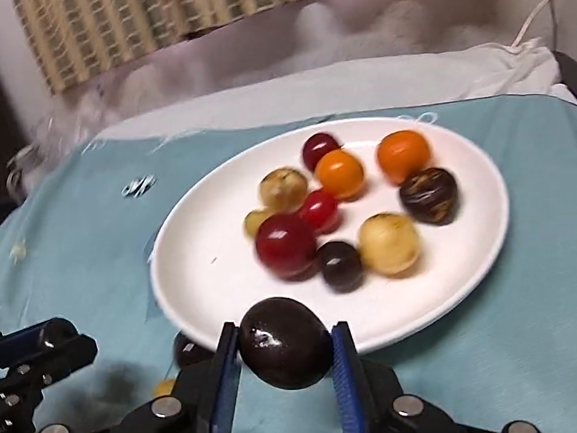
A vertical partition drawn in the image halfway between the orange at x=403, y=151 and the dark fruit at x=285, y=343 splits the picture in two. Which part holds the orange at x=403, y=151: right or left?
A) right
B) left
A)
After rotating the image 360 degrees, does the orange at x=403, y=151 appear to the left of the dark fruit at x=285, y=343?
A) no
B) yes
A)
